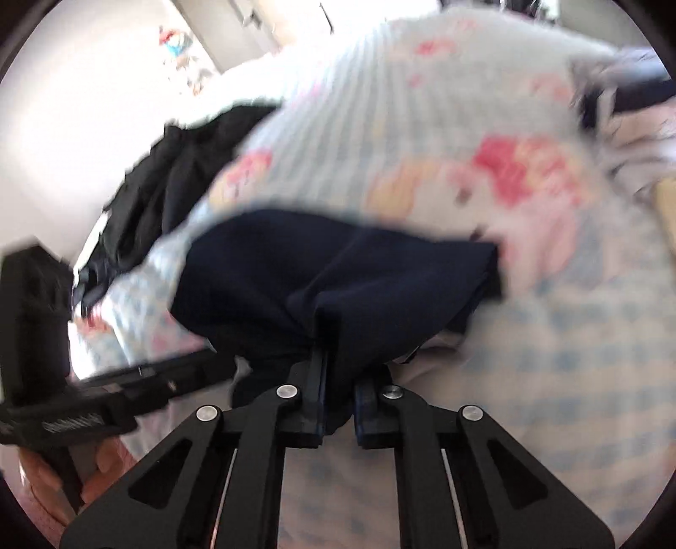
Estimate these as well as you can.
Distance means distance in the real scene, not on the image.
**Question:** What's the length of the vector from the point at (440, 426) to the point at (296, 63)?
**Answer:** 98.2 cm

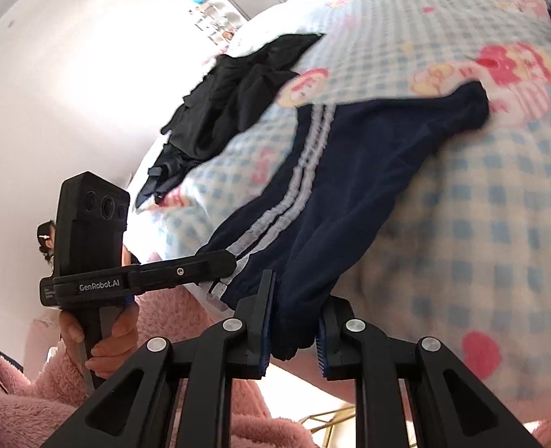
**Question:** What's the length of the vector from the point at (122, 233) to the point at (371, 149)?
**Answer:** 25.0 cm

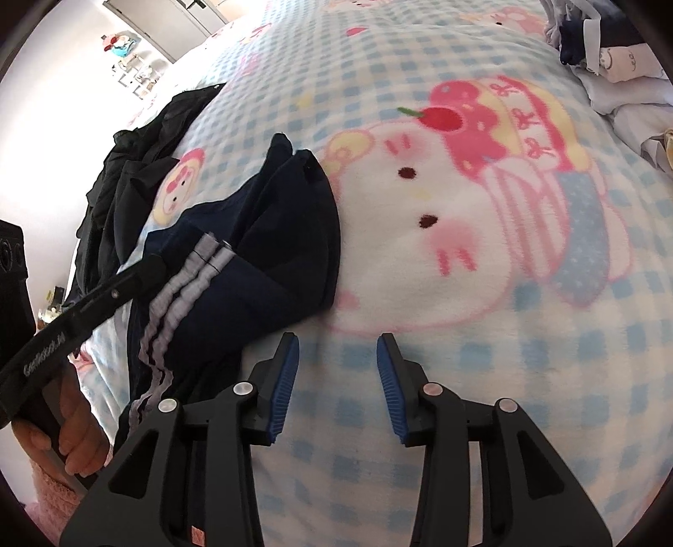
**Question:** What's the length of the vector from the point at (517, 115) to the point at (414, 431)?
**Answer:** 21.0 cm

